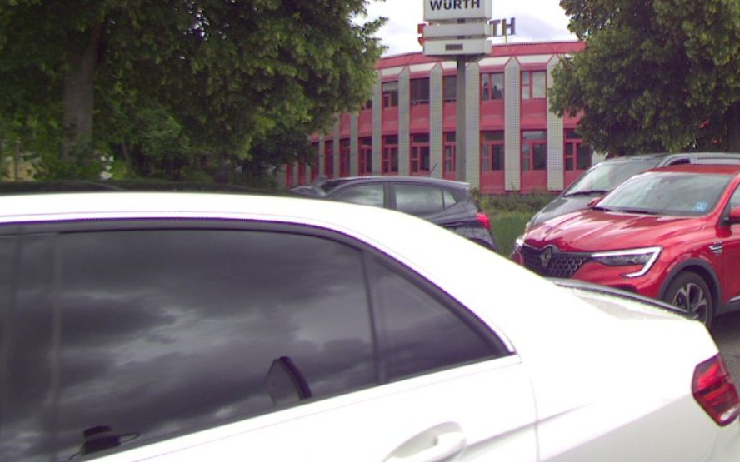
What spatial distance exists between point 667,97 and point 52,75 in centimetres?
1219

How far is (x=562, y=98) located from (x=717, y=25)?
17.6ft

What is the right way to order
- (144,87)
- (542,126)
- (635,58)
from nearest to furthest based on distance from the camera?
(144,87) → (635,58) → (542,126)

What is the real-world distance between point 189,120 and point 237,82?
3465 millimetres

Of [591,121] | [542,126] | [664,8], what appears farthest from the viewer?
[542,126]

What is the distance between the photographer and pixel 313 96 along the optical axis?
13060 mm

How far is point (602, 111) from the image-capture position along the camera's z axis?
19.9 m

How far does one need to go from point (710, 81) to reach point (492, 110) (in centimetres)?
2408

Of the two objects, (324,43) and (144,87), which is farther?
(144,87)

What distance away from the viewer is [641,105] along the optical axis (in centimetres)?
1780

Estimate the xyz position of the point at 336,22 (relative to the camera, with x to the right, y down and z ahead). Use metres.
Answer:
(-0.50, -3.13, 12.85)

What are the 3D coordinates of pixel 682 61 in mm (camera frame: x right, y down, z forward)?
(7105, -3706, 17865)

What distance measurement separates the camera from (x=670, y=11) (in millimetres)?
16103

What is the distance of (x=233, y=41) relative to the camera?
11.7 metres

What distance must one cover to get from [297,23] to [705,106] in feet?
37.9

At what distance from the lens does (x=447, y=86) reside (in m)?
41.5

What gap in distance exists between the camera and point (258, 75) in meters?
12.1

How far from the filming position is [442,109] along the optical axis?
41.6m

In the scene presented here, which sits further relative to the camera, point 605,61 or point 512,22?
point 512,22

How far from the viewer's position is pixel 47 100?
44.2 ft

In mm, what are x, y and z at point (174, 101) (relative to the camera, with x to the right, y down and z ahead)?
(-2910, -1928, 13067)

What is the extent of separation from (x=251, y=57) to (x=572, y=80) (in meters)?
10.6

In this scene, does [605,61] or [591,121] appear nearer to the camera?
[605,61]
